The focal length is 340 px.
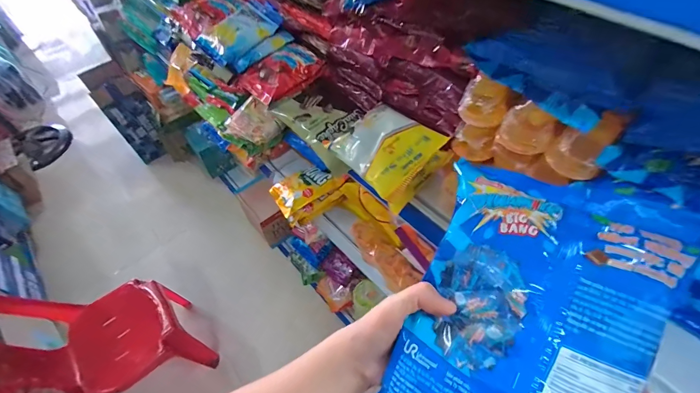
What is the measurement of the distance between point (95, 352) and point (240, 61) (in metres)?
1.011

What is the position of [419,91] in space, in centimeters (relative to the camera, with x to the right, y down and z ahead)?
(11.0, -16.5, 52.7)

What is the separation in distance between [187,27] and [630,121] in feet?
2.708

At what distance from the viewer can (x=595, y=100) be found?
1.128 ft

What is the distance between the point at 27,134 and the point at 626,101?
96.56 inches

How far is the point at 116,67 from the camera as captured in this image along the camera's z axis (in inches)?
62.91

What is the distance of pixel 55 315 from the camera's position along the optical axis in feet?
3.320

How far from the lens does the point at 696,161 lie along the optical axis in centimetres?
33.0

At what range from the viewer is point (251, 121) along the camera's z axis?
102.1cm

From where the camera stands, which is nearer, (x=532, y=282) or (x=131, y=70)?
(x=532, y=282)

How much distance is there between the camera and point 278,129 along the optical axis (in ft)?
3.219

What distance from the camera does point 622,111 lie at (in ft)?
1.134

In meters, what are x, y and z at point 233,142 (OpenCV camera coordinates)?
(-0.356, -0.165, 1.024)

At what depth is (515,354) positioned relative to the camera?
0.221 metres

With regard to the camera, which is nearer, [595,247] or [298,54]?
[595,247]

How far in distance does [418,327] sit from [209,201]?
1967 mm

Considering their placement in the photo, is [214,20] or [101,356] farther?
[101,356]

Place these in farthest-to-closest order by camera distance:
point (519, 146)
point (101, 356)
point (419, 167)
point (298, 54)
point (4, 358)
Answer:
1. point (101, 356)
2. point (4, 358)
3. point (298, 54)
4. point (419, 167)
5. point (519, 146)

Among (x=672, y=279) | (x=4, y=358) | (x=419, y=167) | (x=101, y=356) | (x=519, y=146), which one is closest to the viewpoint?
(x=672, y=279)

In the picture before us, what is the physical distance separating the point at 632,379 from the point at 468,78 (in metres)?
0.360

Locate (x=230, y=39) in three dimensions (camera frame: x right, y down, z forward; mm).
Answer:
(-247, -324, 691)

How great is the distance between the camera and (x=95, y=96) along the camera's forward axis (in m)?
1.649

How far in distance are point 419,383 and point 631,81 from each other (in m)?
0.351
